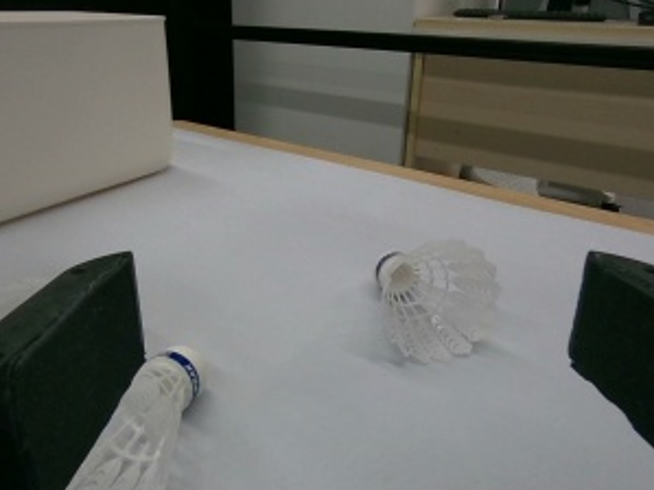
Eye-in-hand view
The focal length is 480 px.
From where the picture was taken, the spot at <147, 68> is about 429mm away.
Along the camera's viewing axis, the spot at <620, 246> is 362mm out.
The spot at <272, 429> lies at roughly 198mm from the camera.
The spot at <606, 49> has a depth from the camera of 940mm.
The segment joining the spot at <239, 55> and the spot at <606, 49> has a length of 1292mm.
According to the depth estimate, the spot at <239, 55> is 1814mm from the camera.
